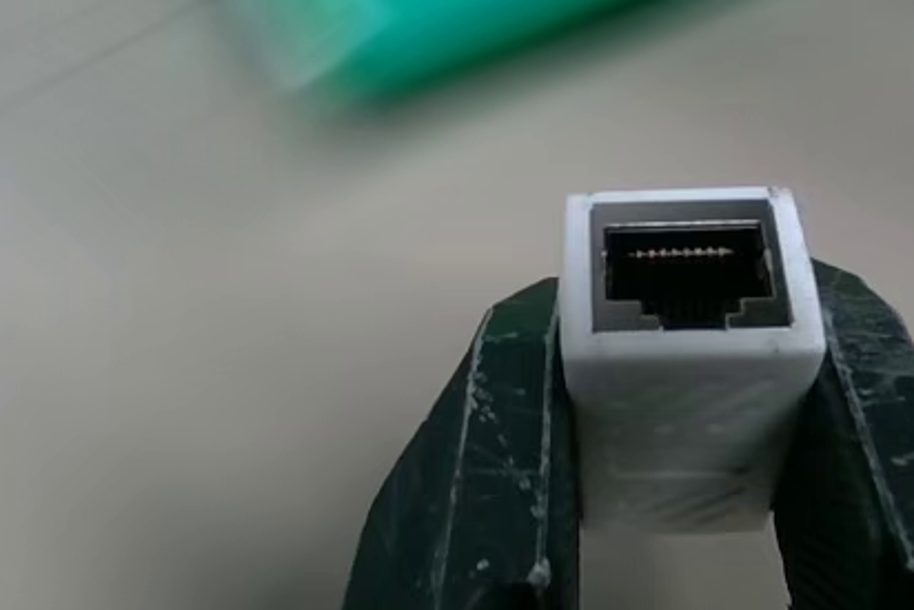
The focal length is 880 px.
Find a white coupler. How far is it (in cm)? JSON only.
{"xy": [688, 347], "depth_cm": 7.0}
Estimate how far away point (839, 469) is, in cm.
6.5
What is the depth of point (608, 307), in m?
0.07
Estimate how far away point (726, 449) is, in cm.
7.7
